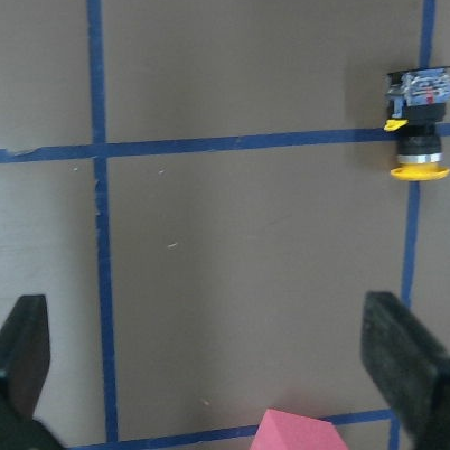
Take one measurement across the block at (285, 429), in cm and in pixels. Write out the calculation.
Real size: about 6.4 cm
Endpoints: (258, 429), (336, 429)
Apparent size = 336 - 258 = 78 px
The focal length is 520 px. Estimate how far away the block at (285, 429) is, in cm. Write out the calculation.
Distance from the camera = focal length * real size / apparent size = 520 * 6.4 / 78 = 42.7 cm
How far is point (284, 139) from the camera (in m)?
0.386
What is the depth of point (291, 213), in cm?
39.7
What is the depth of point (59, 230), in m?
0.380
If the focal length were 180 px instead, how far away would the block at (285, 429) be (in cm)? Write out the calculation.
Distance from the camera = focal length * real size / apparent size = 180 * 6.4 / 78 = 14.8 cm
